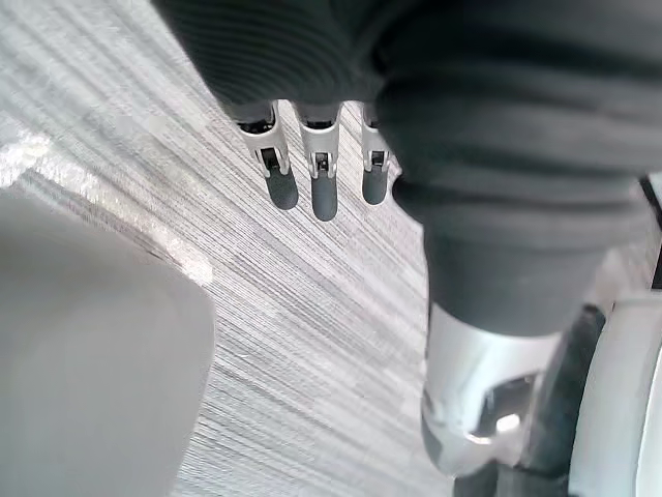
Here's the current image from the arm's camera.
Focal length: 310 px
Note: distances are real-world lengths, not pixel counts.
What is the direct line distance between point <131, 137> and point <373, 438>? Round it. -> ~27 inches
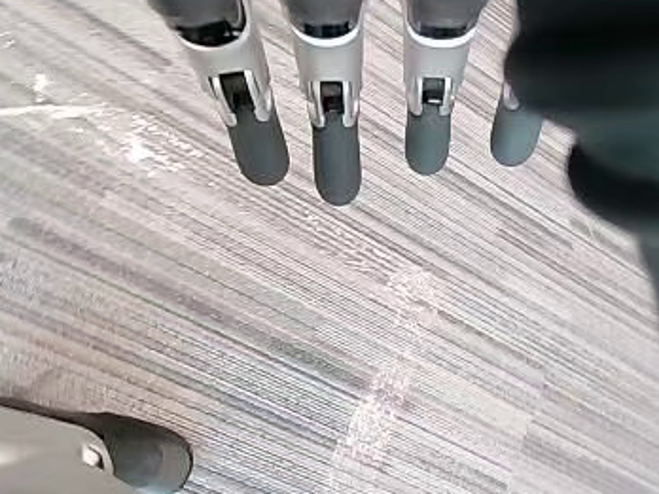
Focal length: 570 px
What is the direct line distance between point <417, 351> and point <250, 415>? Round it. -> ~7 inches
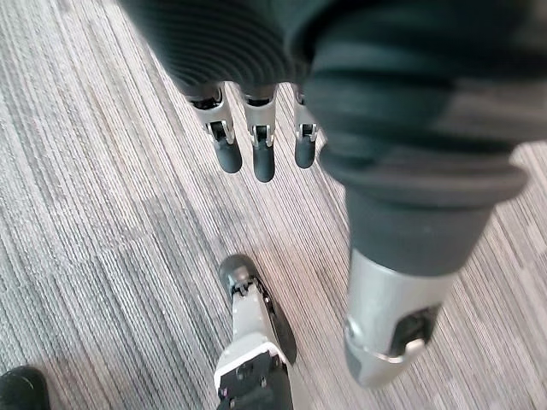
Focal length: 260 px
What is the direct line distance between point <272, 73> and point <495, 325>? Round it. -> ~24 inches
